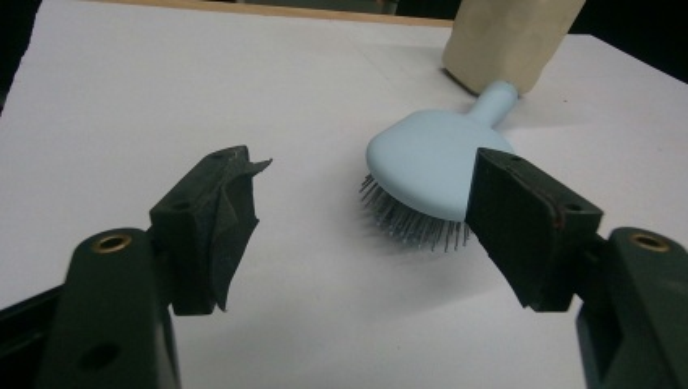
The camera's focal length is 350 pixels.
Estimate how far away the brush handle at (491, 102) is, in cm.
27.1
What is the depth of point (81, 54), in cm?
26.3
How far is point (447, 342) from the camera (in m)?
0.152
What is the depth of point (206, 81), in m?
0.270
